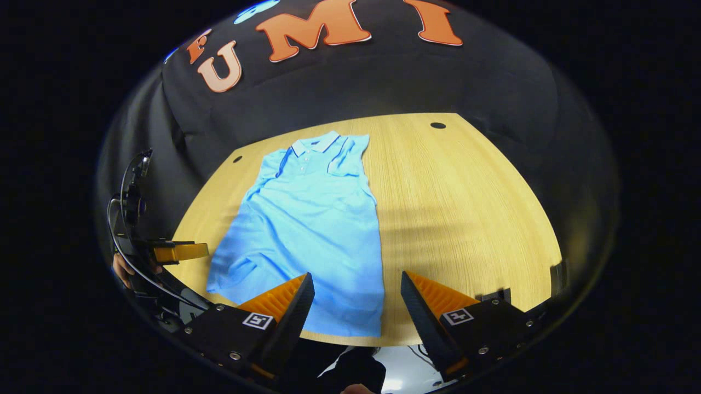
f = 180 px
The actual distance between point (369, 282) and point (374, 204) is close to 15 centimeters.
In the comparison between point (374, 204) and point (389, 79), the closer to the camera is point (374, 204).
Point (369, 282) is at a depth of 22 centimeters.
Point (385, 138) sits 48 centimeters from the camera.
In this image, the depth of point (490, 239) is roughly 21 centimeters.
